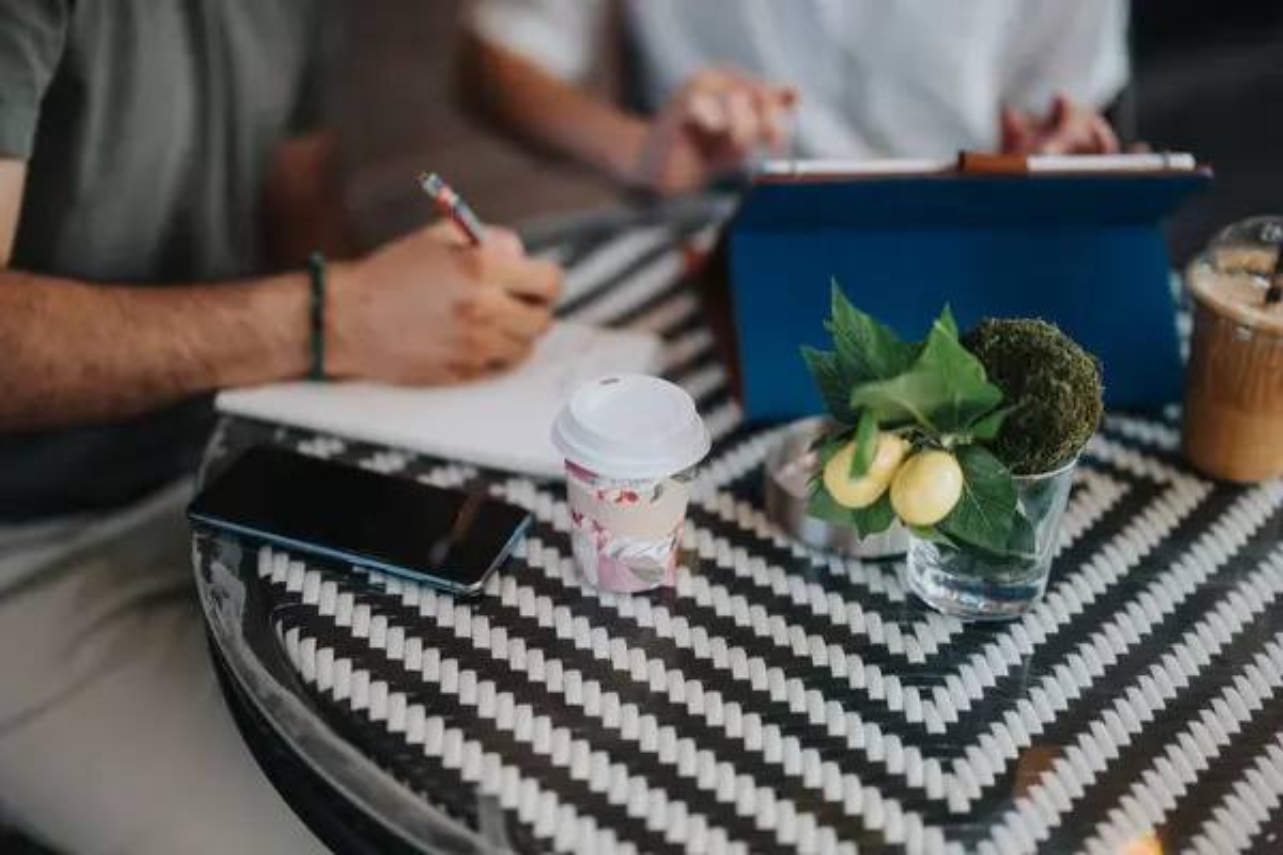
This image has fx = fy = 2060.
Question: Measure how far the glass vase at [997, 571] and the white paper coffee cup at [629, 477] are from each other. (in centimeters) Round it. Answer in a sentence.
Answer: Between the glass vase at [997, 571] and the white paper coffee cup at [629, 477], the distance is 17 cm.

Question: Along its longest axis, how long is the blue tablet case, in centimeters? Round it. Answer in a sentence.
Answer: The real-world length of the blue tablet case comes to approximately 22 cm.

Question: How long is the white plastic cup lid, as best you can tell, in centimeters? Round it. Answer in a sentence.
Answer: Based on the photo, the length of the white plastic cup lid is estimated at 7 cm.

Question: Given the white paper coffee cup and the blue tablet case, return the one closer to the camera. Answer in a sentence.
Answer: From the camera's viewpoint, the closer of the white paper coffee cup and the blue tablet case is the white paper coffee cup.

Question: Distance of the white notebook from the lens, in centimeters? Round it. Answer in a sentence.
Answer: The white notebook is at a depth of 104 cm.

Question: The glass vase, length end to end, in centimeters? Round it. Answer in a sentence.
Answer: The length of the glass vase is about 9 cm.

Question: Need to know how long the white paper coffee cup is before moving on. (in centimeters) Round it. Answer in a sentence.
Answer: Taking its longest dimension, the white paper coffee cup measures about 10 cm.

